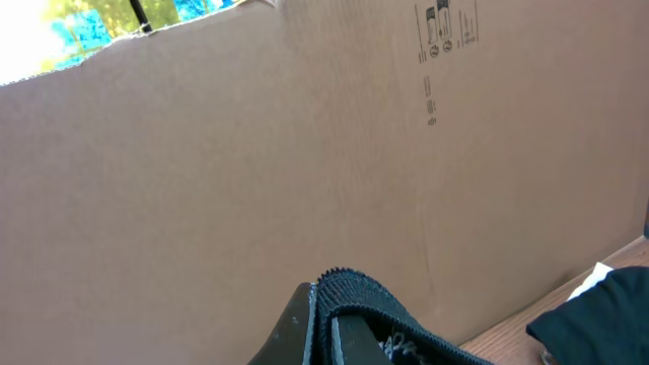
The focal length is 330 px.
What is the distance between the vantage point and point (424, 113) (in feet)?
1.64

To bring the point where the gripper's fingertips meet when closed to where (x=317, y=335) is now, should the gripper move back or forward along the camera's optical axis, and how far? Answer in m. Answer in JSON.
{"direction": "back", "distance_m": 0.022}

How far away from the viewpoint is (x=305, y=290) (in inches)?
3.40

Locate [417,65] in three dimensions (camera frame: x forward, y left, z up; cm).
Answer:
(46.4, -12.9, 16.6)

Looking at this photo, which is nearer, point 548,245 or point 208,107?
point 208,107

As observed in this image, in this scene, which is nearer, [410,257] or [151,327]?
[151,327]

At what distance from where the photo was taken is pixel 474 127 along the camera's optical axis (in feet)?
1.80

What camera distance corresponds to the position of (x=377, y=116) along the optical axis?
465 mm

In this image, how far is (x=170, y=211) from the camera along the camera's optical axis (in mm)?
398

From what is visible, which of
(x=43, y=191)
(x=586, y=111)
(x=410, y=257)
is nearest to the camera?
(x=43, y=191)

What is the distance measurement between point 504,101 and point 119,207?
592mm

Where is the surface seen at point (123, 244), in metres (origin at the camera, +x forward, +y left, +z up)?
(0.393, 0.244, -0.074)

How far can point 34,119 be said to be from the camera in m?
0.32

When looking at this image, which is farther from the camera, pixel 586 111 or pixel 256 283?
pixel 586 111

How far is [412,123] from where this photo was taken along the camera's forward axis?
1.627ft

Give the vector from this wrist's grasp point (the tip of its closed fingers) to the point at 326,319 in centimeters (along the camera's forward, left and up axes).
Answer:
(-2.2, -0.1, 0.3)

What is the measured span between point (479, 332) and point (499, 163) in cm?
41.7

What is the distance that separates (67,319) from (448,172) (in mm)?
584

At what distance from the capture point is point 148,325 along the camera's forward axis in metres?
0.45

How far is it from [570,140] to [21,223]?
87.8 cm

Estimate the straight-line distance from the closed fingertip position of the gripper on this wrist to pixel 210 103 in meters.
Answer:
0.33

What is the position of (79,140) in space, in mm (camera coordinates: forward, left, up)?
(339, 256, 45)

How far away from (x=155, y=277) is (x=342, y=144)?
302mm

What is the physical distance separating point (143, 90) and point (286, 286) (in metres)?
0.33

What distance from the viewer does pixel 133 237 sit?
1.294 feet

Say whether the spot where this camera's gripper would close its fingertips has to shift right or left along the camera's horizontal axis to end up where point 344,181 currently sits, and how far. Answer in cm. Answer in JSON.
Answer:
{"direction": "right", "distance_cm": 2.7}

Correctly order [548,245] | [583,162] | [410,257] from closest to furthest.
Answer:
[410,257] < [583,162] < [548,245]
